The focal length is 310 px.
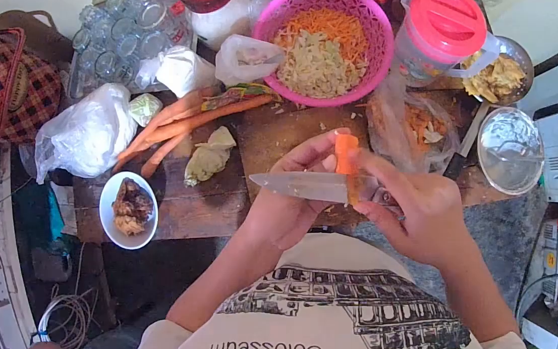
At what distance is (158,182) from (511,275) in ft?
5.25

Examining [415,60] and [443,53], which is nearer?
[443,53]

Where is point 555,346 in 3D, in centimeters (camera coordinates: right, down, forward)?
(127.1, 85.7, 86.0)

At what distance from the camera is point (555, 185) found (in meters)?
1.07

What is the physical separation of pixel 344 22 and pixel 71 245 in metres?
1.40

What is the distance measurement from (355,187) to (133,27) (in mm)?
634

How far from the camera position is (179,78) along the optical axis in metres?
0.52

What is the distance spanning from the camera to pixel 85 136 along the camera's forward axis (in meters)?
0.51

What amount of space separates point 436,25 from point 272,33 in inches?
13.12

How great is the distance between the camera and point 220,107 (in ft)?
1.97

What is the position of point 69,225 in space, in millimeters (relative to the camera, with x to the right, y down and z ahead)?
(-953, 224, 1152)

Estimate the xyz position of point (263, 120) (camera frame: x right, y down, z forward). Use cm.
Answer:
(-3.3, -10.6, 61.1)

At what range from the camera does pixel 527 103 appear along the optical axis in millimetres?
1118

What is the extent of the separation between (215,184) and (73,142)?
12.15 inches

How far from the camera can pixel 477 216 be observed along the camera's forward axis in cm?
118.9

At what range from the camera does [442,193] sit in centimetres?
25.7

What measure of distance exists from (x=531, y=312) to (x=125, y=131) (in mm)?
1951

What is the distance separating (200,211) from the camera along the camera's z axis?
627 mm

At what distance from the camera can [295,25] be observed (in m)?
0.59
